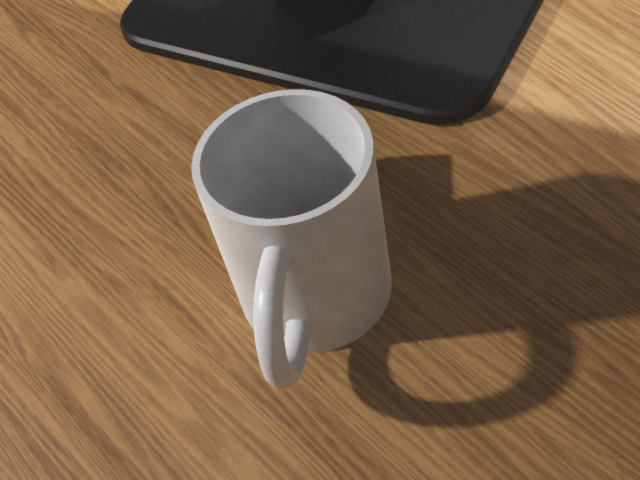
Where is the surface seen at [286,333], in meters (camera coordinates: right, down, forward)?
(-0.013, 0.036, 0.336)

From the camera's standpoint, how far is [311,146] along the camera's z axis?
1.145 ft

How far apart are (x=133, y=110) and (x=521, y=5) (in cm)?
21.0

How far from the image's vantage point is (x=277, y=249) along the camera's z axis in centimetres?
29.8

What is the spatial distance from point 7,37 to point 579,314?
366mm

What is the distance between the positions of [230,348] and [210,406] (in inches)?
1.06

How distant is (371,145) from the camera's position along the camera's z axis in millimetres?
306

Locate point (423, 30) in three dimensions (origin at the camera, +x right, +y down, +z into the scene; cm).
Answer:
(5.4, -10.8, 45.1)

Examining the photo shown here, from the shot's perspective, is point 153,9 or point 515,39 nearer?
point 515,39

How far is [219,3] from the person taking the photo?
490mm

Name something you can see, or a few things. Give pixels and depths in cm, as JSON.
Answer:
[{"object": "mug", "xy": [315, 248], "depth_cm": 30.3}]

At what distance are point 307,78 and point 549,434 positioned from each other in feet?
0.706

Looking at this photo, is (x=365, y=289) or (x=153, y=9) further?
(x=153, y=9)

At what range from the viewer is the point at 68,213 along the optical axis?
1.388 ft

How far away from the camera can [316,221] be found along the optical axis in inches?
11.50

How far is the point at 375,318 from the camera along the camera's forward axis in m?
0.358

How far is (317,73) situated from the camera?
443 millimetres
